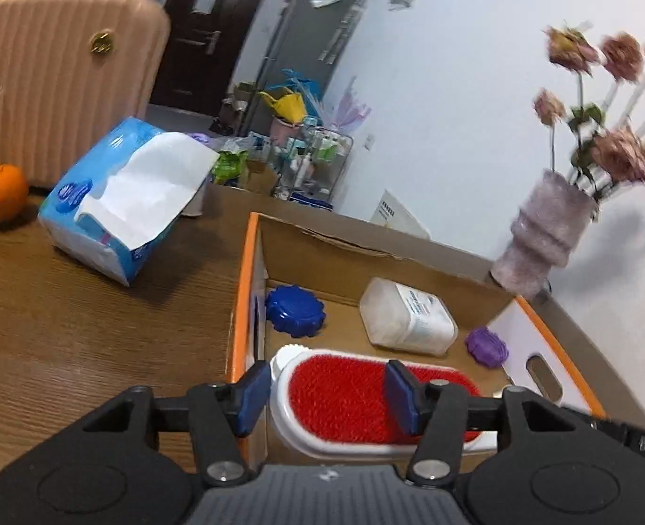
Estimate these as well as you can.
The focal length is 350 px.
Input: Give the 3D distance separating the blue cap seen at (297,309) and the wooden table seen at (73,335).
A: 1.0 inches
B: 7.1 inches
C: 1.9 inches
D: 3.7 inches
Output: B
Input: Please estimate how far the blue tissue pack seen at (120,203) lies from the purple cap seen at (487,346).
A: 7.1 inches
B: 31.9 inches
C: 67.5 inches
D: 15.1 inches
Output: D
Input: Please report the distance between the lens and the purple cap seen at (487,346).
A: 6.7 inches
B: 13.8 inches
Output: B
